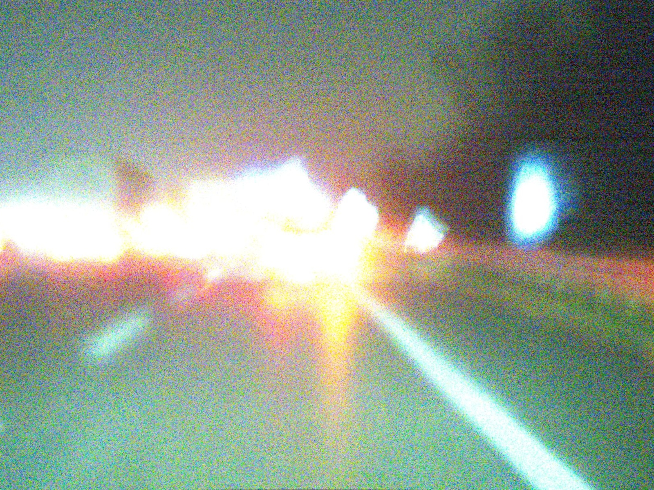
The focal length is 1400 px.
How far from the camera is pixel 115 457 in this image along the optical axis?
359 inches

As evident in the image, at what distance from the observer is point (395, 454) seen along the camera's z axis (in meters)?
9.34

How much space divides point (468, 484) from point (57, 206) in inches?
1805

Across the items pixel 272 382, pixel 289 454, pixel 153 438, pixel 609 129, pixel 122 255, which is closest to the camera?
pixel 289 454

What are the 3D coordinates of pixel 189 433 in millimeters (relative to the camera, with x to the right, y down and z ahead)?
(-1006, 1371, 10212)

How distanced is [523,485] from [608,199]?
29846mm

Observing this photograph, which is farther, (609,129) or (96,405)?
(609,129)

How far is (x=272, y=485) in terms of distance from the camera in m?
8.21

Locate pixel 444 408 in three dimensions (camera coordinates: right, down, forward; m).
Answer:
(0.98, 1.35, 11.63)

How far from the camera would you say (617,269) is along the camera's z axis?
3731 cm

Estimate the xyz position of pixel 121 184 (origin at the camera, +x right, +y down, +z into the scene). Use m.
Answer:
(-7.79, -2.28, 52.89)

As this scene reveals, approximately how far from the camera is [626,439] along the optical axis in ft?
32.7

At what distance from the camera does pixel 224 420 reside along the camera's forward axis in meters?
10.7

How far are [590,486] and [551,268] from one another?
2987 centimetres

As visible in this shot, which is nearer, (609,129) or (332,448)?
(332,448)

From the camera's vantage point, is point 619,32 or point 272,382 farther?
point 619,32

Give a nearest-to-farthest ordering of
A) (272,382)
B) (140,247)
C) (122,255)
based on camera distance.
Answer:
(272,382) < (122,255) < (140,247)

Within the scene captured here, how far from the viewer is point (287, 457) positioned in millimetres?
9208

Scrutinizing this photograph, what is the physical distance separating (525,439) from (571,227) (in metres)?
28.1

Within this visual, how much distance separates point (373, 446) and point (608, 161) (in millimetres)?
28783

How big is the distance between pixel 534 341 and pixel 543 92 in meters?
6.62

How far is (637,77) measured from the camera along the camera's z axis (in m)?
37.0

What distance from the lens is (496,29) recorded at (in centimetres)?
3748
